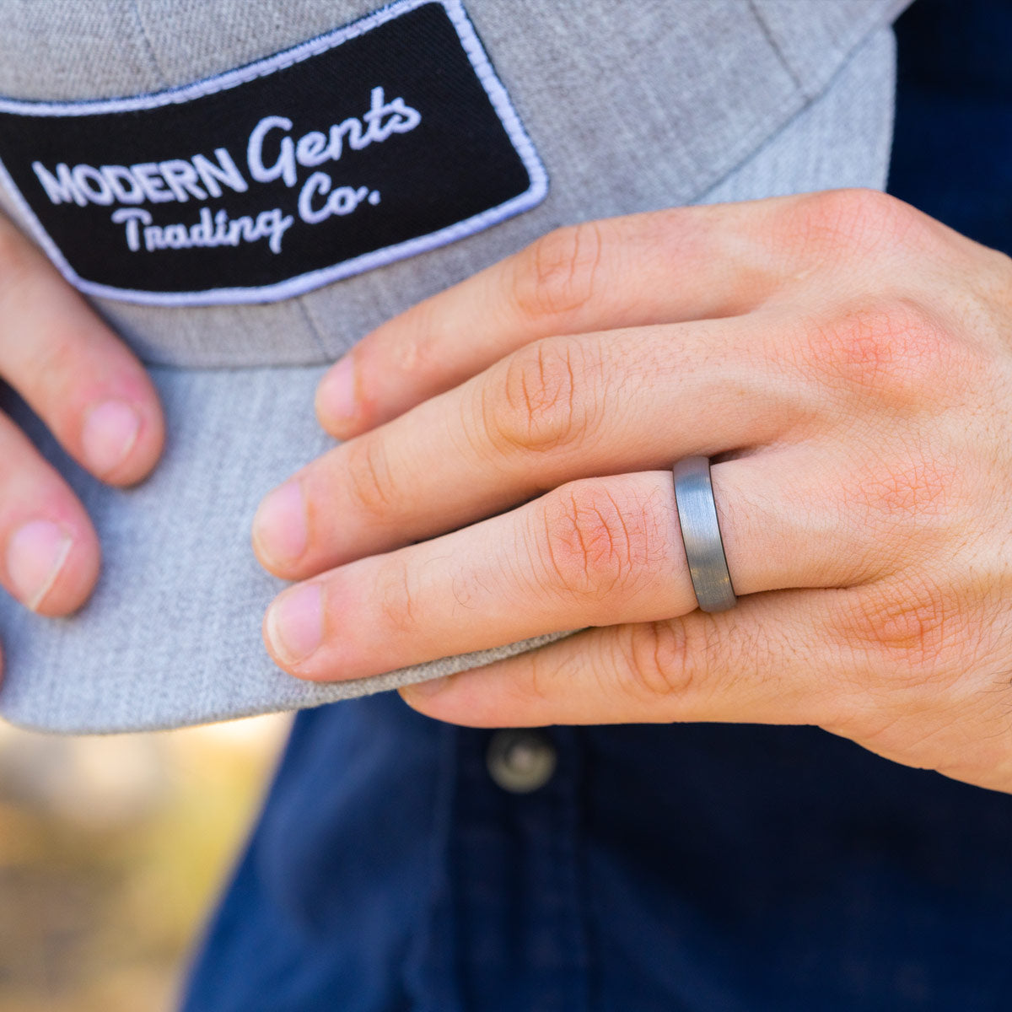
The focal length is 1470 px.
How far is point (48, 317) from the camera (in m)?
0.238
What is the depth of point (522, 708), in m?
0.221
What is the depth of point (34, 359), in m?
0.240
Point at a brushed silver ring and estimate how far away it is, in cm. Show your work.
Pixel: (702, 535)
Opposite edges: (688, 456), (717, 610)
Apparent size = √((717 − 688)² + (610 − 456)²) = 157 px
True size ≈ 2.1 cm
Depth = focal length × true size / apparent size = 1470 × 2.1 / 157 = 19.7 cm
